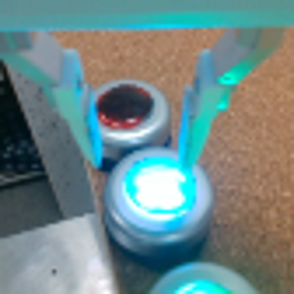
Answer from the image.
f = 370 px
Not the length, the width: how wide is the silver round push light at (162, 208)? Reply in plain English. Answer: The estimated width of the silver round push light at (162, 208) is 6.3 cm.
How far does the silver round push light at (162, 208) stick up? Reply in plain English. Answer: The silver round push light at (162, 208) stands 4.6 cm high.
